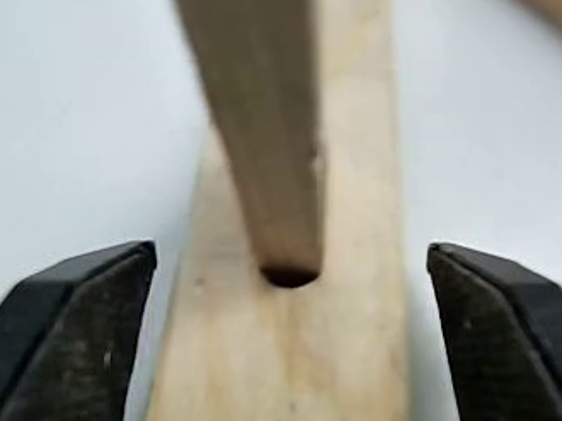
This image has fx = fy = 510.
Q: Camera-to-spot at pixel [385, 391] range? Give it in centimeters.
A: About 8.4cm.
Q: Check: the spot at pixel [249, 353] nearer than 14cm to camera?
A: Yes.
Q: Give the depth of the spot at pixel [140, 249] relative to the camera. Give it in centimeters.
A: About 9.5cm.
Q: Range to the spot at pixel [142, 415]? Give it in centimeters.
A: About 9.8cm.
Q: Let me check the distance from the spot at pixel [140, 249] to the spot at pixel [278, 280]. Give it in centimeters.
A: About 2.7cm.
